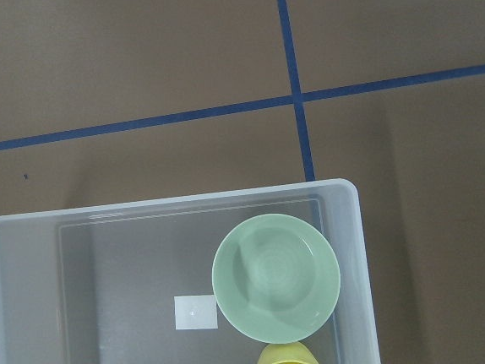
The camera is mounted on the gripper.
### How about the bowl at pixel <275, 266>, does it exceed 7 inches across? (yes/no)
No.

### depth from camera for the bowl at pixel <275, 266>
[inches]
Approximately 16.2 inches.

